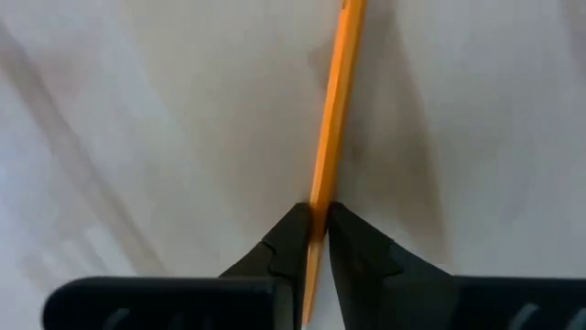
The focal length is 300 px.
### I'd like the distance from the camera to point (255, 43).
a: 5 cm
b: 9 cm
b

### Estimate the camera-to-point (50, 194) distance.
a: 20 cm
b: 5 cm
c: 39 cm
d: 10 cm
d

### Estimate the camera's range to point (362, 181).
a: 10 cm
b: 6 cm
a

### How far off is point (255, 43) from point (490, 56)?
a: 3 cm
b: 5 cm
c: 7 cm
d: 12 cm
c

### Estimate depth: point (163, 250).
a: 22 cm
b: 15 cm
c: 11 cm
c

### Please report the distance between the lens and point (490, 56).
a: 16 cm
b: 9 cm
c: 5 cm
b

